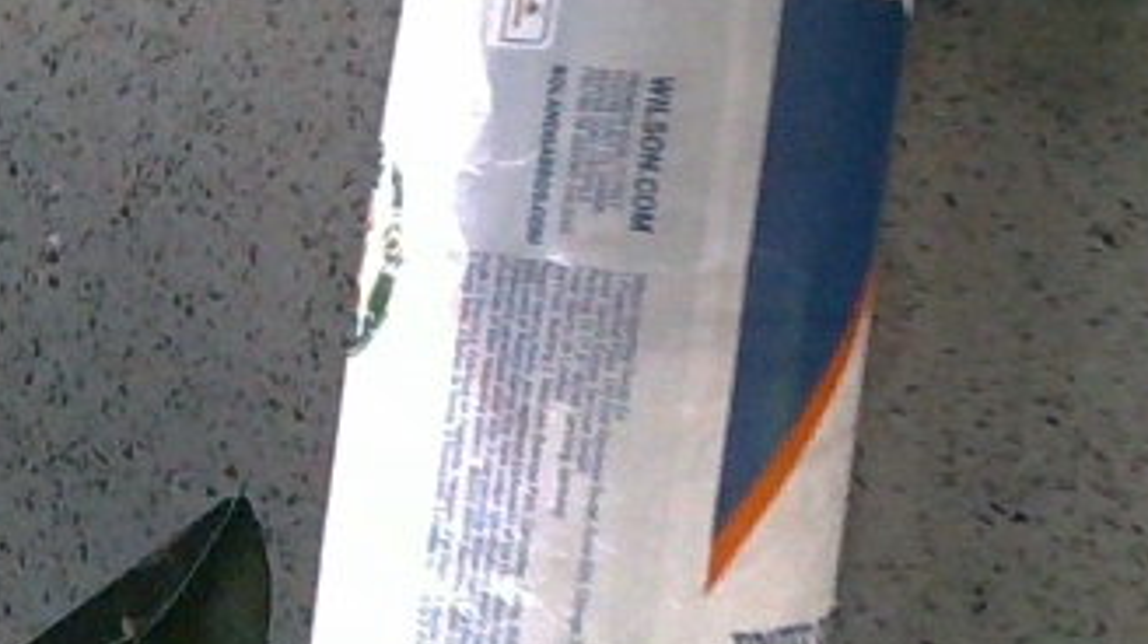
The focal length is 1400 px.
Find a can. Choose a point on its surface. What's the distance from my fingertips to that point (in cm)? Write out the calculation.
Where the fingertips would meet: pixel (821, 547), depth ≈ 10.0 cm
Can: pixel (589, 481), depth ≈ 17.5 cm
Forward = object depth − fingertip depth = 17.5 − 10.0 = 7.5 cm
Right of the fingertips ≈ -2.3 cm
Down from the fingertips ≈ 0.9 cm
Total distance = √(forward² + right² + down²) = √(7.5² + (-2.3)² + 0.9²) = 7.9 cm
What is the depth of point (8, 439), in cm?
28.7
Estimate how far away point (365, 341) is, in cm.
19.2
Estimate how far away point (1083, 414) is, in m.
0.225
